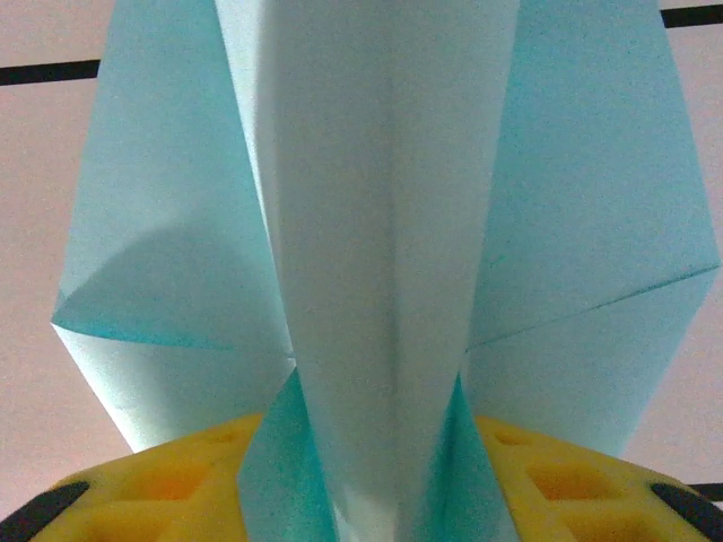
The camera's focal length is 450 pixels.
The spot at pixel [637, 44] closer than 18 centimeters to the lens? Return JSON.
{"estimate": true}

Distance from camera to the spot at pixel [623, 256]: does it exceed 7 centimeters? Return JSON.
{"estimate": true}

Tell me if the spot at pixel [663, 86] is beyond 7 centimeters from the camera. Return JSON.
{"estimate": true}

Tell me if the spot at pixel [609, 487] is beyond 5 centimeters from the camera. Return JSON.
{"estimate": true}

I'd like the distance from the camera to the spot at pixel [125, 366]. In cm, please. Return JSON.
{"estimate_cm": 9.4}

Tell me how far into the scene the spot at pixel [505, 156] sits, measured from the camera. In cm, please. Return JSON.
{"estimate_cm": 9.2}

